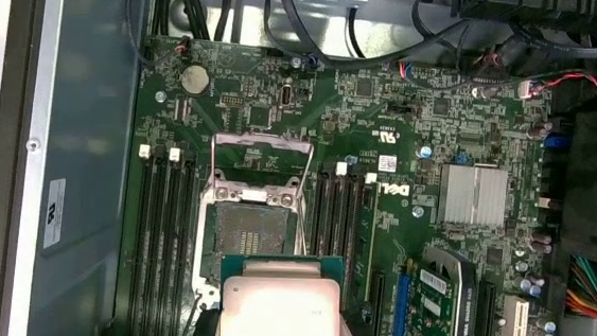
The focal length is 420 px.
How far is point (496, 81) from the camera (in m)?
0.308
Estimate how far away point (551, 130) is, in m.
0.308
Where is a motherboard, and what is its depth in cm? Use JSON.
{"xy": [411, 169], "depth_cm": 30.9}
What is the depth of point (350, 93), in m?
0.309
